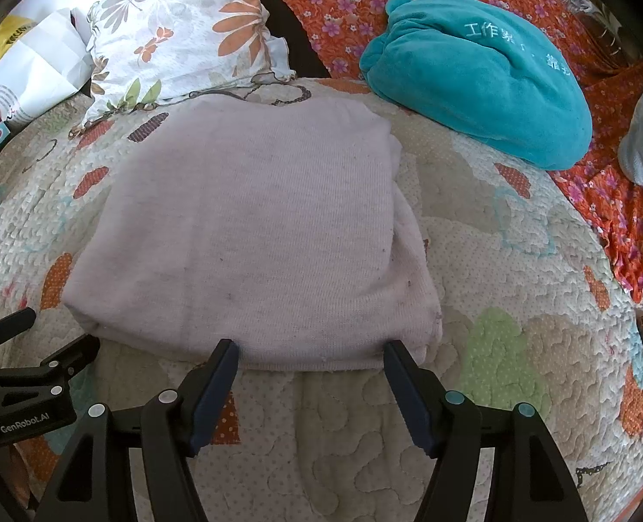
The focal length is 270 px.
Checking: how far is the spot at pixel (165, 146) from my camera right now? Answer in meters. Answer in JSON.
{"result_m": 0.146}
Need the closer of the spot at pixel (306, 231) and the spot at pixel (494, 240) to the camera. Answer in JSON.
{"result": "spot at pixel (306, 231)"}
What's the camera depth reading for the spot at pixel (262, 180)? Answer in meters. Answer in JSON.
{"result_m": 0.146}
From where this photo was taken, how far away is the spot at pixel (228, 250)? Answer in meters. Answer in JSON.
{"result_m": 0.126}
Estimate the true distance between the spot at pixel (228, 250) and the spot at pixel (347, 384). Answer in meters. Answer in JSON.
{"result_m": 0.090}
